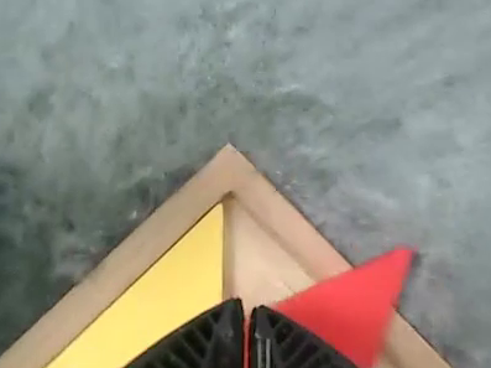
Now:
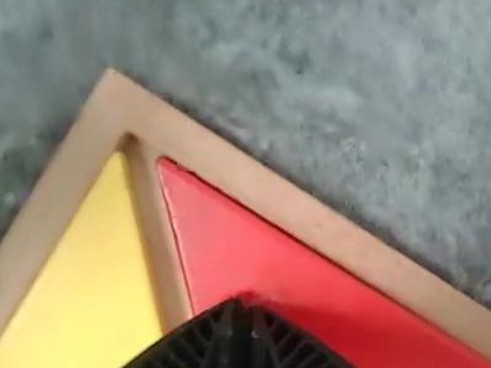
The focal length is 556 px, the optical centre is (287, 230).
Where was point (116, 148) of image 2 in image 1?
[221, 200]
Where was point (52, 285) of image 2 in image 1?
[145, 289]
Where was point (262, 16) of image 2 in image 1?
[334, 136]
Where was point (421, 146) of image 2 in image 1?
[425, 249]
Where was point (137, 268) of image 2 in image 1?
[213, 290]
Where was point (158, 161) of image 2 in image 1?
[248, 216]
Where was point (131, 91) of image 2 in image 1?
[242, 162]
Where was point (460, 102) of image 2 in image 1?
[456, 225]
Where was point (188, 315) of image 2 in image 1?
hidden
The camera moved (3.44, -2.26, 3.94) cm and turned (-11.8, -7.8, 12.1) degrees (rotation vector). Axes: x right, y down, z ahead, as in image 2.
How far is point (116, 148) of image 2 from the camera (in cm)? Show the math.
Match in image 1: (221, 200)
Lens distortion: small
With the camera's turn undone = (221, 200) rotated by (11.8, 7.8, -12.1) degrees = (279, 91)
Shift in x = 279 − 116 = 163 px
Pixels from centre = 279 − 287 = -8 px
Depth = (focal length × move right − pixels from centre × move ahead) / shift = (556 × 3.44 − (-8) × 3.94) / 163 = (1912.64 − (-31.52)) / 163 = 1944.16 / 163 = 11.9 cm
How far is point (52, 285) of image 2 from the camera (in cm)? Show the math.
Match in image 1: (145, 289)
Lens distortion: small
With the camera's turn undone = (145, 289) rotated by (11.8, 7.8, -12.1) degrees = (227, 195)
Shift in x = 227 − 52 = 175 px
Pixels from centre = 227 − 287 = -60 px
Depth = (focal length × move right − pixels from centre × move ahead) / shift = (556 × 3.44 − (-60) × 3.94) / 175 = (1912.64 − (-236.4)) / 175 = 2149.04 / 175 = 12.3 cm
